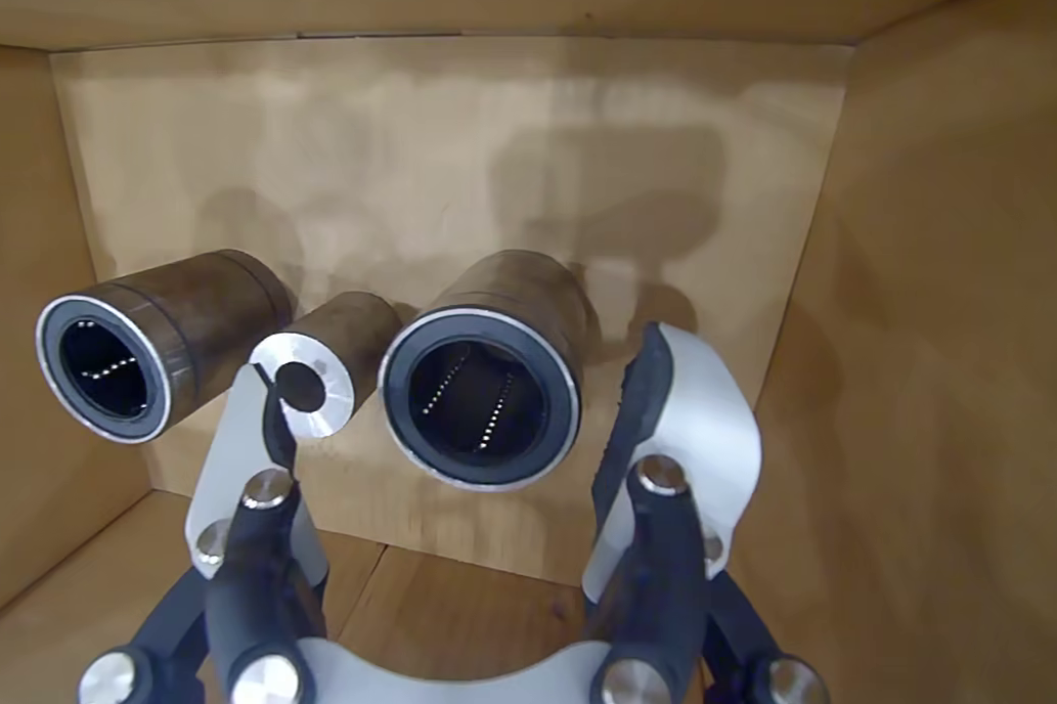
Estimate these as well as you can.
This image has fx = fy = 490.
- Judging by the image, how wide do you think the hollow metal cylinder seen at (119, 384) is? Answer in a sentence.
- The estimated width of the hollow metal cylinder seen at (119, 384) is 0.047 meters.
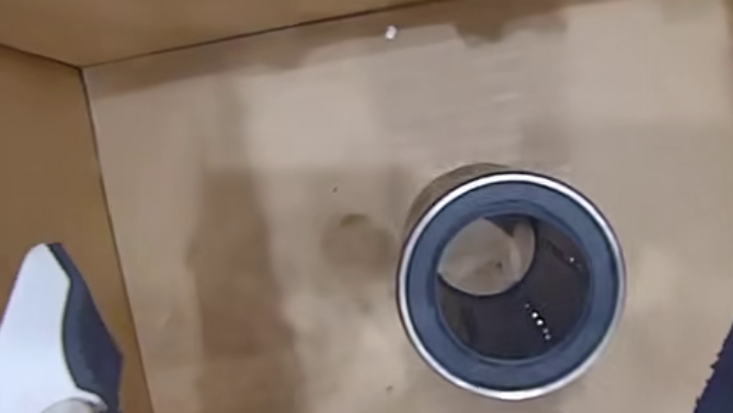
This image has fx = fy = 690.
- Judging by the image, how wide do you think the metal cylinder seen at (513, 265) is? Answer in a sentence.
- The estimated width of the metal cylinder seen at (513, 265) is 0.051 meters.
